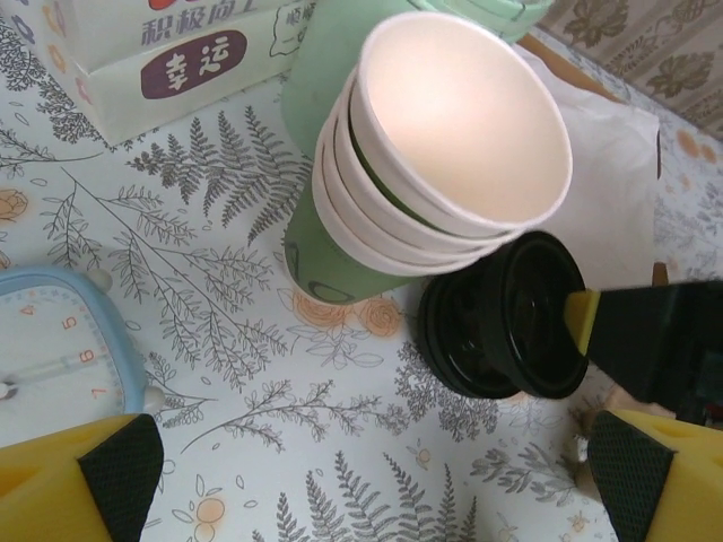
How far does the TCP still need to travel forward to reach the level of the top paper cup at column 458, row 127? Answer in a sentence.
To be level with the top paper cup at column 458, row 127, the gripper must still advance 0.129 m.
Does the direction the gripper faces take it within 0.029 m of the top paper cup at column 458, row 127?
Nope
